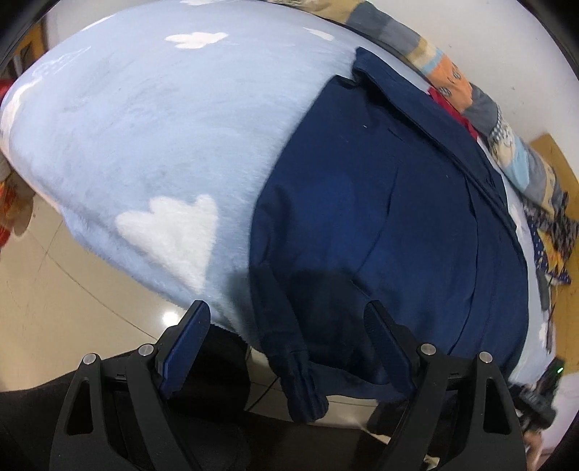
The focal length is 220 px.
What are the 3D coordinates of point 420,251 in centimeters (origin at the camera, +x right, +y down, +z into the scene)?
(11.2, 0.7, 16.4)

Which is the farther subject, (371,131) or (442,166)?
(442,166)

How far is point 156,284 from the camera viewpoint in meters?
0.14

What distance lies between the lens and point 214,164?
13.7cm

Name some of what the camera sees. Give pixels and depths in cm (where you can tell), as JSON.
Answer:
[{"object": "tiled floor", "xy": [54, 308]}, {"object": "bed", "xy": [137, 119], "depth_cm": 12.9}, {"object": "dark blue jacket", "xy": [380, 217], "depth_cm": 15.6}, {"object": "long patchwork pillow", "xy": [452, 78]}]

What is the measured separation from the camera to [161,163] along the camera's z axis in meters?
0.13

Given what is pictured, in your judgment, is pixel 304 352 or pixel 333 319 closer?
pixel 304 352

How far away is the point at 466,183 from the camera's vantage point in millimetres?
246

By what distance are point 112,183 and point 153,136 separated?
0.151 ft

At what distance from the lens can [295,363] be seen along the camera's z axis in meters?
0.12

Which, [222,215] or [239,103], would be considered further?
[239,103]

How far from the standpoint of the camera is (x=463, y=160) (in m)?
0.25

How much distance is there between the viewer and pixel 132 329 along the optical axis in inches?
17.18

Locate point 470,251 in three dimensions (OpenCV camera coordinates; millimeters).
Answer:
(212, 10, 193)

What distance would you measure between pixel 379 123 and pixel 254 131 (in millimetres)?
143

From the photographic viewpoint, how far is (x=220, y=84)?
162 millimetres

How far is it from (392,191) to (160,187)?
0.18 meters

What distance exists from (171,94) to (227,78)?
0.187ft
